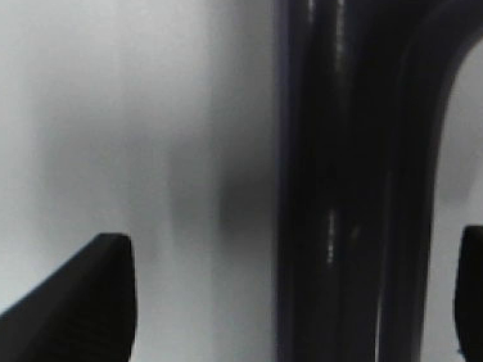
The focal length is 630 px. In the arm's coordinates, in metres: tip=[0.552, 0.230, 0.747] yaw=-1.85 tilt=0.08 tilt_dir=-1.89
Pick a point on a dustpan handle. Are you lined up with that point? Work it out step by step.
Dustpan handle: at (334, 152)
Going straight down, the gripper lands at: (285, 228)
Offset right in the picture ≈ 0.011 m
Offset up in the picture ≈ 0.017 m
Picture right, in the arm's axes = (cos(yaw), sin(yaw)) = (cos(-1.85), sin(-1.85)) = (-0.276, -0.961)
Picture up, in the arm's axes = (-sin(yaw), cos(yaw)) = (0.961, -0.276)
Move = offset right × picture right + offset up × picture up = 0.011 × (-0.276, -0.961) + 0.017 × (0.961, -0.276) = (0.013, -0.015) m
Target = tip + move = (0.552, 0.230) + (0.013, -0.015) = (0.565, 0.215) m
Length of the move = √(0.013² + (-0.015)²) = 0.01985 m
Lined up (within 0.02 m)? 0.01985 < 0.02, so yes
